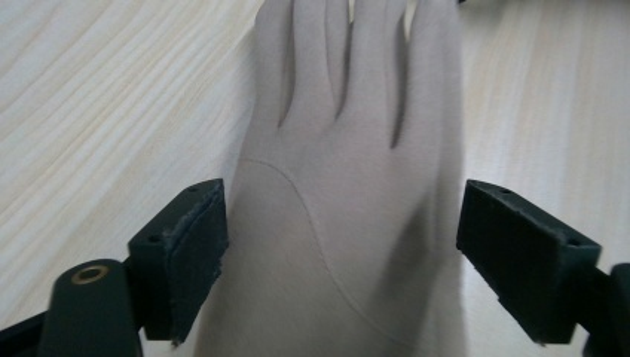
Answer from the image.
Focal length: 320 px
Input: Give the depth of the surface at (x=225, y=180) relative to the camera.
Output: 132 mm
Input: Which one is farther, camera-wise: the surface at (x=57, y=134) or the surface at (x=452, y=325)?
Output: the surface at (x=57, y=134)
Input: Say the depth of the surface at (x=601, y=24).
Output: 205 mm
